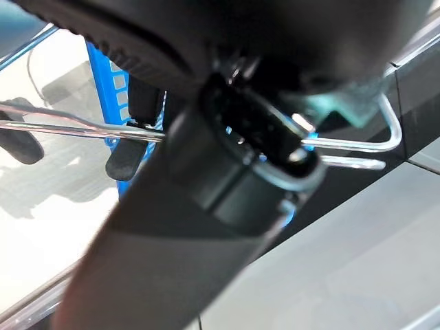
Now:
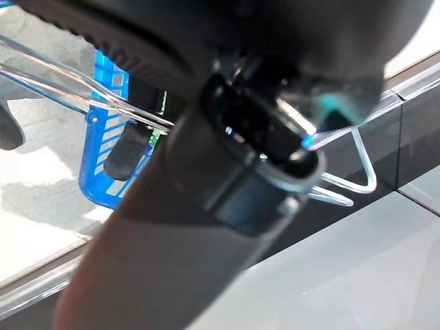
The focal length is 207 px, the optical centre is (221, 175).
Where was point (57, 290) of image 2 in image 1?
hidden
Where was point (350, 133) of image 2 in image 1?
hidden
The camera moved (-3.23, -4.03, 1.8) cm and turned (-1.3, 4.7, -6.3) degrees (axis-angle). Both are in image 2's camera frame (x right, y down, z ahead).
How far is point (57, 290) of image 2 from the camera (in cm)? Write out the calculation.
Same point in image 1: hidden, so can't triangulate
Depth: about 45.6 cm
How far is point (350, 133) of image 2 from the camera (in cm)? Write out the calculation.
Same point in image 1: hidden, so can't triangulate
Depth: about 43.9 cm
